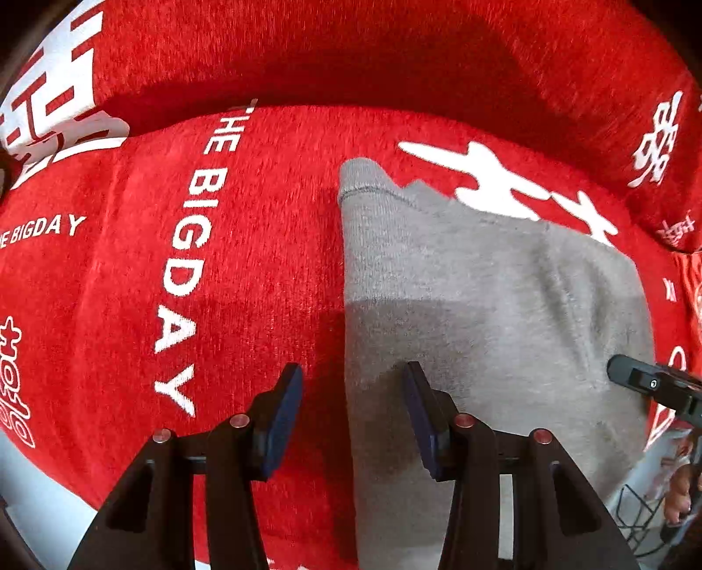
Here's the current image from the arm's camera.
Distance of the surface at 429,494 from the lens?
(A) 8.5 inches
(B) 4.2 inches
(B)
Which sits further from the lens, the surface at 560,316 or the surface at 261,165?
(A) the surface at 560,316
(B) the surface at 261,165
(B)
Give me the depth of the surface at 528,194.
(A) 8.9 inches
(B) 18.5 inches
(A)
